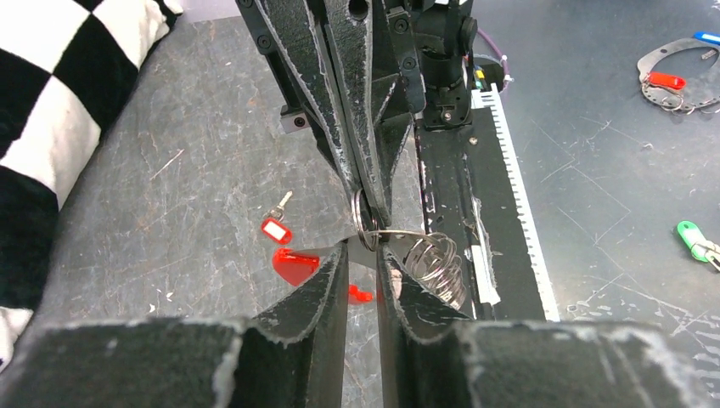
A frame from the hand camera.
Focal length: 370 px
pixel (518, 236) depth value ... 44.0 centimetres.
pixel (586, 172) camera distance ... 47.1 centimetres.
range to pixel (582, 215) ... 44.3 centimetres.
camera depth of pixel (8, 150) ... 44.1 centimetres.
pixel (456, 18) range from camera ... 44.1 centimetres.
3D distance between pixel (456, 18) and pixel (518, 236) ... 27.4 centimetres.
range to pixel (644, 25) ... 58.5 centimetres.
